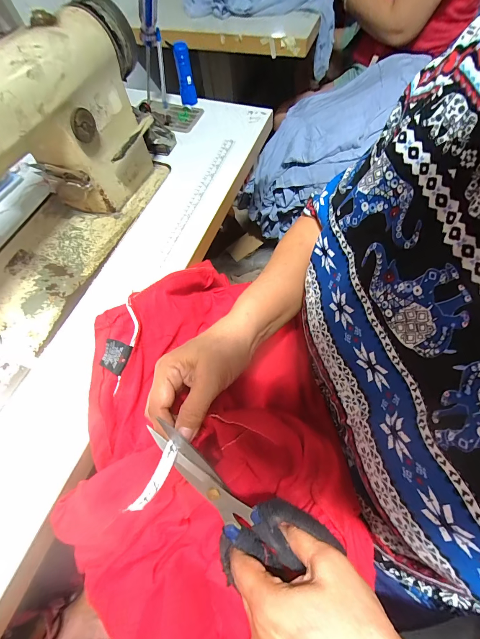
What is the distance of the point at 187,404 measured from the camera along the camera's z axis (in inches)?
9.25

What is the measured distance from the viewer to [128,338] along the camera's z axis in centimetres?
35.9

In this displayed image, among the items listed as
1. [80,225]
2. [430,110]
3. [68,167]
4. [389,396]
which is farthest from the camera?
[80,225]

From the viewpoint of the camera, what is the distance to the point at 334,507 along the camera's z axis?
261 millimetres

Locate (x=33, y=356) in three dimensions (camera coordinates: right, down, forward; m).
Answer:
(-0.259, 0.047, 0.370)

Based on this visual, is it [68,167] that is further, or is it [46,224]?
[46,224]

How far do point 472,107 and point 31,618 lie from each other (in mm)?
761

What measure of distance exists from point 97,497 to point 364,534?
0.258 metres

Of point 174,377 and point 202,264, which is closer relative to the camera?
point 174,377

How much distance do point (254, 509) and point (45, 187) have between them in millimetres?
598

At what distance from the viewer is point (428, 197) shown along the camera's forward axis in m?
0.205

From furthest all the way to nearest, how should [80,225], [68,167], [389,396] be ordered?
[80,225] → [68,167] → [389,396]

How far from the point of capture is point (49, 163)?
417 mm

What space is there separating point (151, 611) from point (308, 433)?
0.655ft

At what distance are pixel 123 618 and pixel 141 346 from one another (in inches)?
9.54

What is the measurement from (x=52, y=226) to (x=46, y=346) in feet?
0.720

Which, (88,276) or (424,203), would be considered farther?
(88,276)

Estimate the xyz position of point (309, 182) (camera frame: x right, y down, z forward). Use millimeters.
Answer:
(185, -366, 783)

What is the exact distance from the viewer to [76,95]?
35.8 centimetres

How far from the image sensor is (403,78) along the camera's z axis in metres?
0.673

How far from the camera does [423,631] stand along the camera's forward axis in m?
0.336

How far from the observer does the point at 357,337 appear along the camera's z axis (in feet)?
0.819

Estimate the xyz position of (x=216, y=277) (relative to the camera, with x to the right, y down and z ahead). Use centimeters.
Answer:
(-3.9, -7.1, 49.9)
